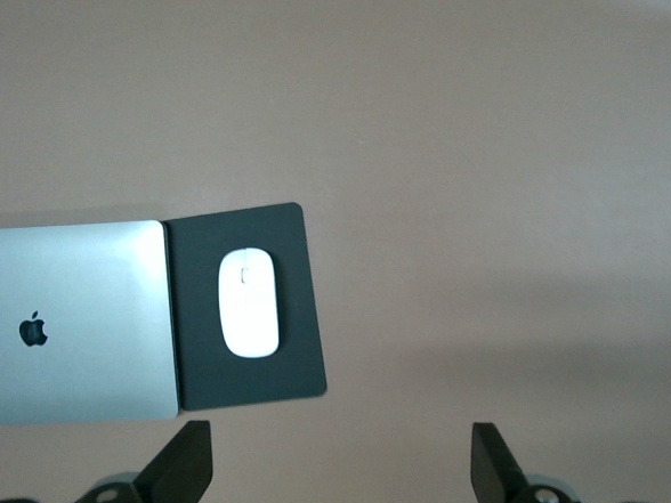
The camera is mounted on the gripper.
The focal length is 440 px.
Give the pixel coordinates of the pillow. Not found.
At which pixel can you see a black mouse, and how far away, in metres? No black mouse visible.
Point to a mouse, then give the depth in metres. [249, 301], 0.46 meters
